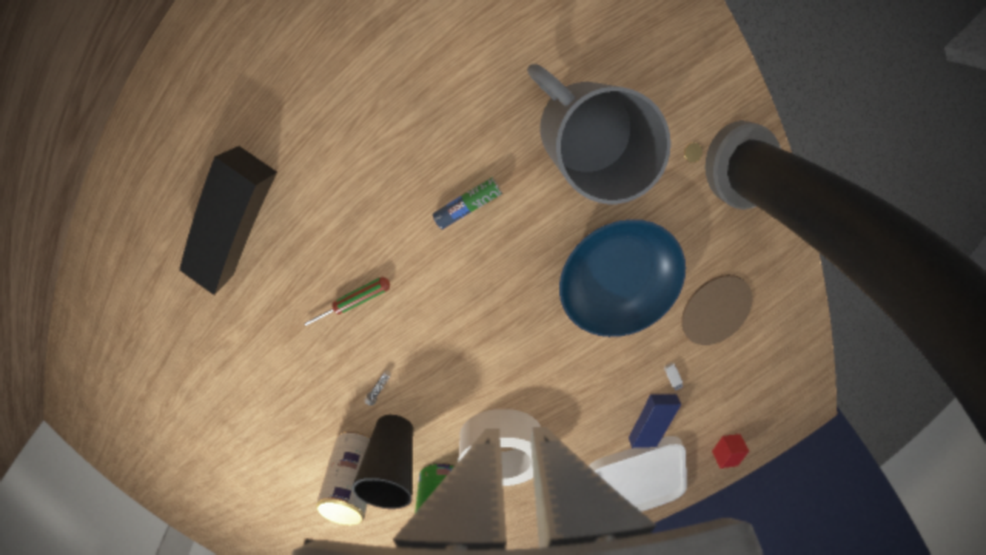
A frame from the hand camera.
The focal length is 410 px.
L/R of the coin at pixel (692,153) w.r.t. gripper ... right
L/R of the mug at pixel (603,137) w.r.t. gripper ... right
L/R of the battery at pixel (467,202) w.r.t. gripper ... left
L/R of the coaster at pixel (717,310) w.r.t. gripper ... right
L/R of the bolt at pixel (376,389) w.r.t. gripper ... left
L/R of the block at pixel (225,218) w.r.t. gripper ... left
